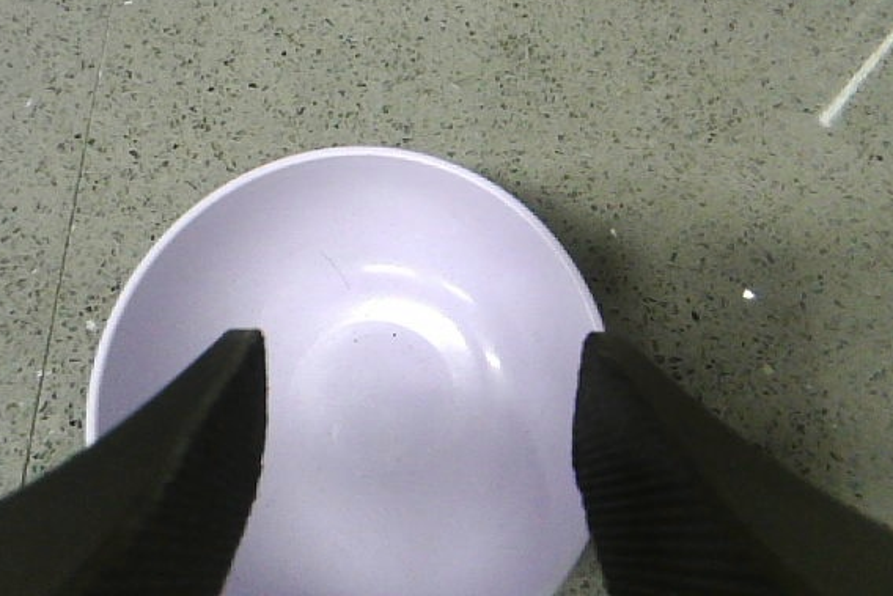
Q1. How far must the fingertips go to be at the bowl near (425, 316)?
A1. 124 mm

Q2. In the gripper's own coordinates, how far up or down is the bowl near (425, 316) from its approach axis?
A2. 53 mm down

